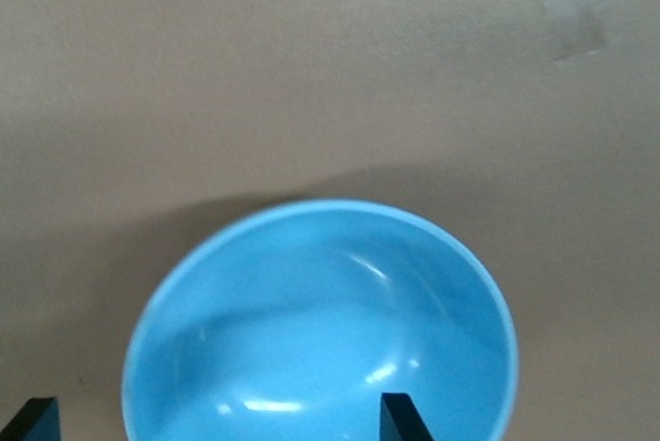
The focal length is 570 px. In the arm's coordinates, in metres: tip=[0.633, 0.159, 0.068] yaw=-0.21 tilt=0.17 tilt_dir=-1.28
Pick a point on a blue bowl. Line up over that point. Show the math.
Blue bowl: pixel (319, 306)
Where the gripper would land: (218, 319)
Gap right in the picture ≈ 0.041 m
Gap up in the picture ≈ 0.001 m
Picture right, in the arm's axes = (cos(yaw), sin(yaw)) = (cos(-0.21), sin(-0.21)) = (0.978, -0.208)
Picture up, in the arm's axes = (-sin(yaw), cos(yaw)) = (0.208, 0.978)
Move = gap right * picture right + gap up * picture up = 0.041 * (0.978, -0.208) + 0.001 * (0.208, 0.978) = (0.040, -0.008) m
New position = tip + move = (0.633, 0.159) + (0.040, -0.008) = (0.673, 0.151) m
Distance to move = sqrt(0.040^2 + (-0.008)^2) = 0.041 m
Lined up before the move (within 0.02 m)? 0.041 >= 0.02, so no
